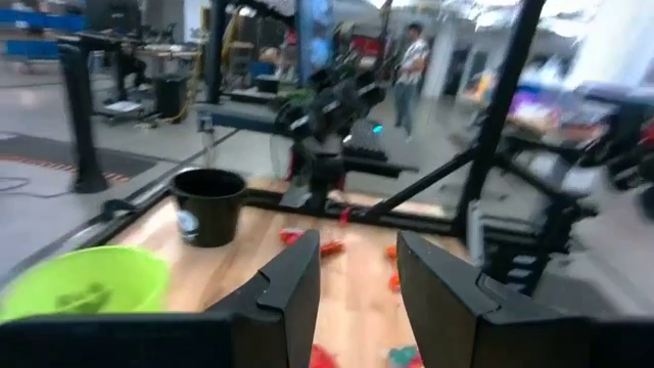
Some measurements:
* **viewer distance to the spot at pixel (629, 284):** 95.1 in
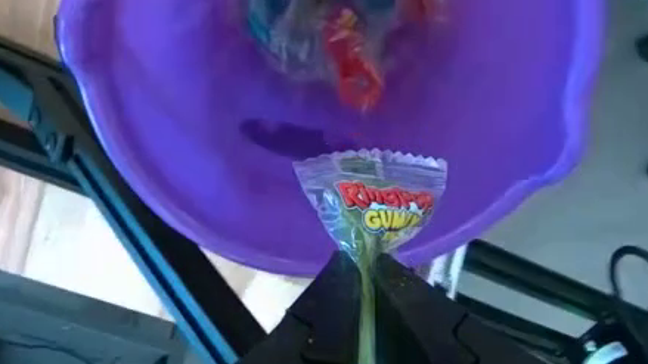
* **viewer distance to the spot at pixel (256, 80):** 9.9 in
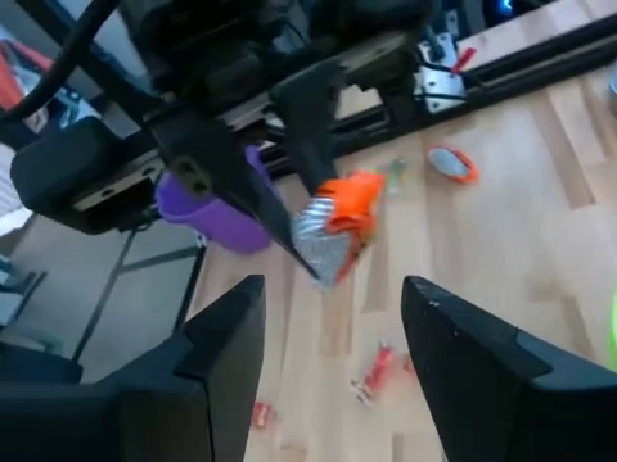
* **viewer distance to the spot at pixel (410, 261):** 19.2 in
